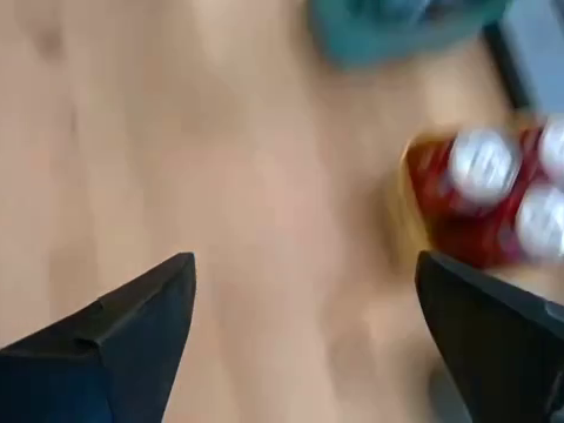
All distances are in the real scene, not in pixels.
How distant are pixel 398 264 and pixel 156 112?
0.293 metres

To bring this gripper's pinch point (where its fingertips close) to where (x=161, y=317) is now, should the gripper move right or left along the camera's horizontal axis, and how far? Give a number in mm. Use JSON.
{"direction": "left", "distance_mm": 34}

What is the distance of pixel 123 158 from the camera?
0.375m

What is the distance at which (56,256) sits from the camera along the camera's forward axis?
0.345 metres

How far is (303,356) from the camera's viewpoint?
361 millimetres

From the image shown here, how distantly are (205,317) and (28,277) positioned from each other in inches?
6.39

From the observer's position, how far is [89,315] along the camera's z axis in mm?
69

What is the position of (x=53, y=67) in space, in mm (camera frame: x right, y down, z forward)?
(-234, -148, 384)

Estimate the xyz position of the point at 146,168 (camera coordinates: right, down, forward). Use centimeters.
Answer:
(-13.5, -4.3, 37.6)

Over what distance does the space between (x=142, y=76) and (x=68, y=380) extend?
40.1cm

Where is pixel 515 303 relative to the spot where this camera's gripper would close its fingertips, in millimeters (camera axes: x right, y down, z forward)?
(36, -1, -35)

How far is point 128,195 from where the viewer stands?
1.205 feet

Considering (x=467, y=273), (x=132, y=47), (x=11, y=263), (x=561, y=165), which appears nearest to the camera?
(x=467, y=273)

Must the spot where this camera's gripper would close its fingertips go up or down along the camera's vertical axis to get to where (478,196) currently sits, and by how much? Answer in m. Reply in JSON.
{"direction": "up", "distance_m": 0.030}

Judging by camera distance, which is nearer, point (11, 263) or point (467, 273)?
point (467, 273)

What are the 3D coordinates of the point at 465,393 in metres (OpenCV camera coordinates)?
(0.042, 0.042, 0.088)

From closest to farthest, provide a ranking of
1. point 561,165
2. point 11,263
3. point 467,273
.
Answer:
point 467,273, point 561,165, point 11,263

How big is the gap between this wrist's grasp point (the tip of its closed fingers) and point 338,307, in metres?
0.281

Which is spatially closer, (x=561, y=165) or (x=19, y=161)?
(x=561, y=165)

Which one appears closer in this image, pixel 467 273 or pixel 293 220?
pixel 467 273

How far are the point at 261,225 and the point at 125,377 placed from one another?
316 mm

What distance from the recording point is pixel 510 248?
0.286 metres

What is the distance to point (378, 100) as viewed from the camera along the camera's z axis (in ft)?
1.423

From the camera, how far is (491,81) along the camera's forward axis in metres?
0.463

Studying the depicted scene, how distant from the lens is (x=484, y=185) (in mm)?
289

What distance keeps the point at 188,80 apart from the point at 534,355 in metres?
0.401

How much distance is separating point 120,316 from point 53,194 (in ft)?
1.135
